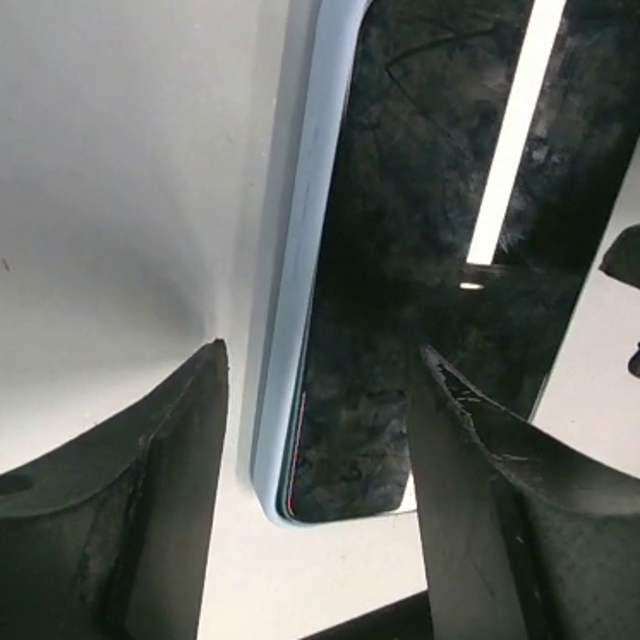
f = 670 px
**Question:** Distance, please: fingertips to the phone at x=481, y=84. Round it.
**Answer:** 7cm

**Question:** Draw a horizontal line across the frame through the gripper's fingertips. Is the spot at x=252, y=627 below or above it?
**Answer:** below

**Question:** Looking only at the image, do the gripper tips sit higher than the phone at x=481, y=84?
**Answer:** no

